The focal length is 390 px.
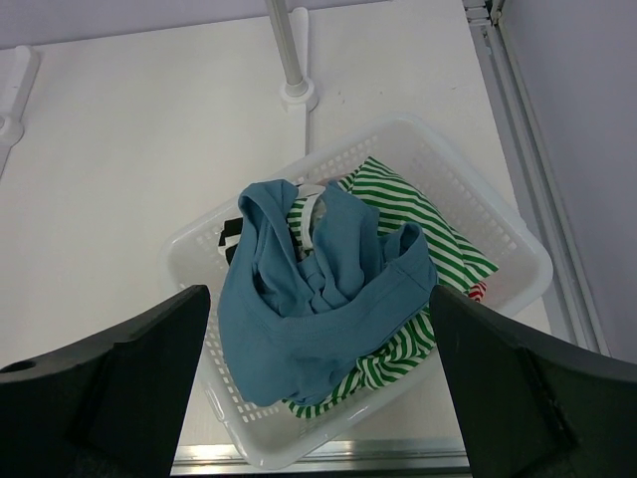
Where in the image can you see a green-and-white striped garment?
[418, 214]

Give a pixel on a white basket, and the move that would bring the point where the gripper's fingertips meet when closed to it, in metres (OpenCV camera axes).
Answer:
(189, 250), offset (-0.148, -0.011, 0.289)

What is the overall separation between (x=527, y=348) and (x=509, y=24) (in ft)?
2.513

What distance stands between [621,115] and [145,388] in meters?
0.534

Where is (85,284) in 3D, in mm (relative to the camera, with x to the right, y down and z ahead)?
(-329, 57, 536)

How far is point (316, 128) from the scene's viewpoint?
59.9cm

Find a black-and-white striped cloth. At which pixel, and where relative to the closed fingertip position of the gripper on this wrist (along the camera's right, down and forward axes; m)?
[231, 234], offset (-0.099, -0.029, 0.285)

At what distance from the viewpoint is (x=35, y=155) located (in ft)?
2.090

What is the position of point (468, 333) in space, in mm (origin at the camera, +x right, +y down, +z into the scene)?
(42, 26, 112)

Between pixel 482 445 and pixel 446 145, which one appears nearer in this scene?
pixel 482 445

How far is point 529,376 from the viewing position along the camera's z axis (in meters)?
0.079

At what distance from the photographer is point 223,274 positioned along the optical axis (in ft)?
1.612

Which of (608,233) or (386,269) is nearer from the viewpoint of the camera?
(386,269)

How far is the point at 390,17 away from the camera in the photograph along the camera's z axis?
67.8 centimetres

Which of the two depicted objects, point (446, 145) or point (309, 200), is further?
point (446, 145)

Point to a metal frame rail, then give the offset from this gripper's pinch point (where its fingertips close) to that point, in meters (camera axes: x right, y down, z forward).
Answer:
[537,189], offset (0.307, -0.095, 0.400)

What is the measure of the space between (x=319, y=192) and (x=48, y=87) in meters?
0.628

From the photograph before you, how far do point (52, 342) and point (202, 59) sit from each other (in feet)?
1.671

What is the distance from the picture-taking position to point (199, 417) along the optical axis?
17.95 inches

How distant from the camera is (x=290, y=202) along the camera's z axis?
1.222 ft

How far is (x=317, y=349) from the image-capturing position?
12.85 inches
